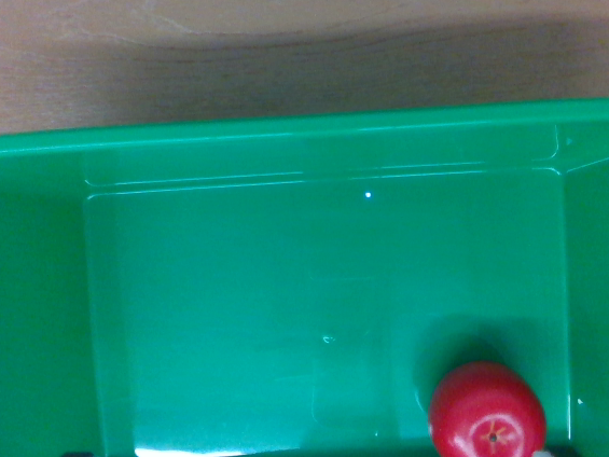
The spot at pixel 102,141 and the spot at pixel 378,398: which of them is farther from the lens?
The spot at pixel 378,398.
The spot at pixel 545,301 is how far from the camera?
Depth: 47.0 cm.
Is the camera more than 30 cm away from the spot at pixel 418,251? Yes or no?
Yes.
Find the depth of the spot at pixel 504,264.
Looks like 46.9 cm.
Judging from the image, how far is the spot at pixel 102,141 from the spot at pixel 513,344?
31.6 cm or so.
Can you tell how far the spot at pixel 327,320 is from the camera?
I'd say 47.8 cm.
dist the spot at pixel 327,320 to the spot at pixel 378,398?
I get 6.9 cm.
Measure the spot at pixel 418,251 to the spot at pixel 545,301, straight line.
That's roughly 9.7 cm.
